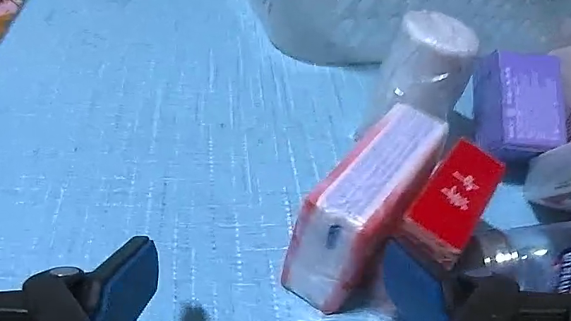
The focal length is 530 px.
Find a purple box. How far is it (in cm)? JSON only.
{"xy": [517, 106], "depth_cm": 23.4}
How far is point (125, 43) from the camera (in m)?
0.330
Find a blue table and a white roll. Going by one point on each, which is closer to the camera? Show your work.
Blue table: pixel (128, 106), depth: about 27.9 cm
White roll: pixel (425, 64), depth: about 22.4 cm
Compare the depths: 22.4 < 27.9
Closer to the camera: white roll
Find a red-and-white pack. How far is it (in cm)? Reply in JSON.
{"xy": [361, 205], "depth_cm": 16.2}
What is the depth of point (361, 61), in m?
0.327
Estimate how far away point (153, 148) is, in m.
0.255
